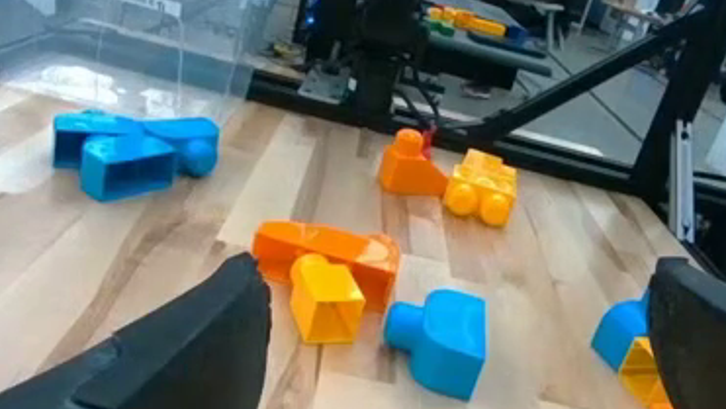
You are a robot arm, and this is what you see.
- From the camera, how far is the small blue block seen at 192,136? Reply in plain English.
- Close to 0.515 meters.
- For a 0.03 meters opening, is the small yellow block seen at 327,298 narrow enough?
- no
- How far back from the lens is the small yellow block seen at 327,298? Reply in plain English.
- I'd estimate 0.360 meters.
